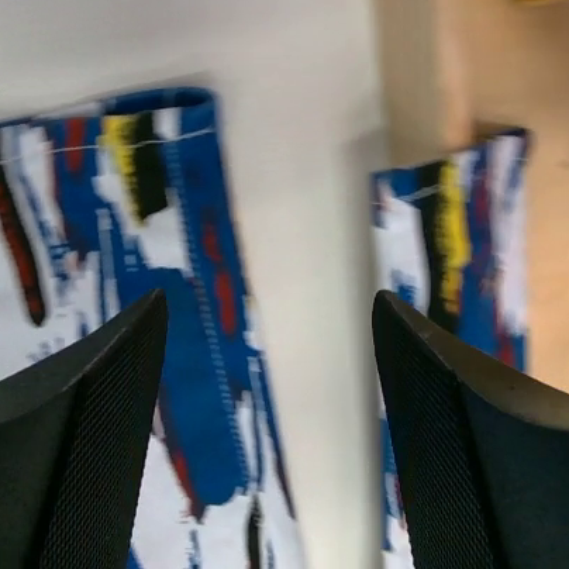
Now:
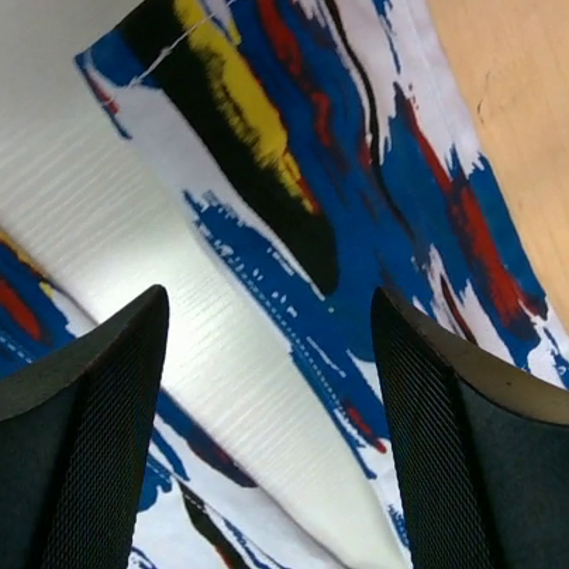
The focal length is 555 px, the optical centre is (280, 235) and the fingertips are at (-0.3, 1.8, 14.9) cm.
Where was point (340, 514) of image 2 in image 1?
out of view
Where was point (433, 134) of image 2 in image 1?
[507, 298]
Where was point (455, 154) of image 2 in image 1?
[513, 317]
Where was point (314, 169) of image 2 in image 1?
[467, 286]
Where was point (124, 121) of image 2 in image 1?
[385, 218]
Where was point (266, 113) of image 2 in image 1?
[465, 243]
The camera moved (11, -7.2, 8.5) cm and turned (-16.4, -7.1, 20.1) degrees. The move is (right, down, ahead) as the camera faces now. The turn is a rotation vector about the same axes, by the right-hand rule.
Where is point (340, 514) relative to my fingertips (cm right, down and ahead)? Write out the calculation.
Same point in image 1: out of view, so can't triangulate
Depth ≈ 30.9 cm
Right of the camera ≈ 3.4 cm
Down from the camera ≈ 15.7 cm
Offset = (right, down, depth) - fingertips = (3.4, 15.7, 30.9) - (-0.3, 1.8, 14.9) = (3.7, 13.9, 16.0) cm
Is that point where the fingertips would close? no
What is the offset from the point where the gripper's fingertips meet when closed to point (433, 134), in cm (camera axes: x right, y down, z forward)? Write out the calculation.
Same point in image 1: (507, 298)
Lens distortion: small
Corrected for the turn = (507, 298) rotated by (16.4, 7.1, -20.1) degrees = (579, 36)
Parallax in x = 579 - 433 = 146 px
Pixels from centre = 579 - 280 = 299 px
Depth = (focal length × move right - pixels from centre × move ahead) / parallax = (555 × 11 - 299 × 8.5) / 146 = (6105 - 2541.5) / 146 = 3563.5 / 146 = 24.4 cm
Right of the camera = (x - centre x) × depth / focal length = (433 - 280) × 24.4 / 555 = 6.7 cm
Down from the camera = (y - centre y) × depth / focal length = (134 - 235) × 24.4 / 555 = -4.4 cm
Offset = (right, down, depth) - fingertips = (6.7, -4.4, 24.4) - (-0.3, 1.8, 14.9) = (7.0, -6.2, 9.5) cm
Is that point where the fingertips would close? no
